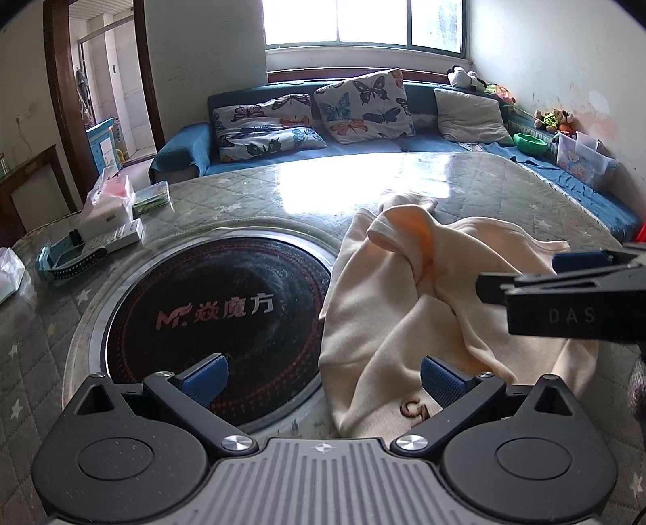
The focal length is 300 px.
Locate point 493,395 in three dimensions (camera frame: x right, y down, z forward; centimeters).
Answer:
(5.2, 3.5, 7.8)

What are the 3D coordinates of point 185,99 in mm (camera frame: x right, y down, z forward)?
(-923, -1220, 1561)

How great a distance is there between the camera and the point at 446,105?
175.8 cm

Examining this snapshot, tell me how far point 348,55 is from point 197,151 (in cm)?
178.0

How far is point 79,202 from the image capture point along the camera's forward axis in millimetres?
1742

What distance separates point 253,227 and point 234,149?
134.5cm

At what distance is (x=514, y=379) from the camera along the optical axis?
149mm

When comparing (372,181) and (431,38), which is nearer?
(372,181)

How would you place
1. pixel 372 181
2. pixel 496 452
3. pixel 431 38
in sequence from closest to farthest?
pixel 496 452, pixel 372 181, pixel 431 38

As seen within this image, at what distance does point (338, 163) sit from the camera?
505 mm

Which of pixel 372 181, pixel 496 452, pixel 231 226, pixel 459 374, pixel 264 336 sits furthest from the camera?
pixel 372 181

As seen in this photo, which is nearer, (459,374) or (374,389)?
(459,374)

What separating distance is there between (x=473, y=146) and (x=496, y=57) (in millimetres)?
1345

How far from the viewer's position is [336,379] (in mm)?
183

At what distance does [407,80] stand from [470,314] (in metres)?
2.516

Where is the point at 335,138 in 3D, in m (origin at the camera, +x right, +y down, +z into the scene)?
(0.066, -0.877, 1.671)

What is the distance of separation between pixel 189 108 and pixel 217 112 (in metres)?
0.276

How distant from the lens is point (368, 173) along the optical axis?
0.465 meters

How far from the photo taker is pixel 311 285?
0.912 feet

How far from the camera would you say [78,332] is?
23.5 cm

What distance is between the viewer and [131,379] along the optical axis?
20.4 centimetres

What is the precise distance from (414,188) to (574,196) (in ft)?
4.722

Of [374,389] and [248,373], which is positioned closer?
[374,389]
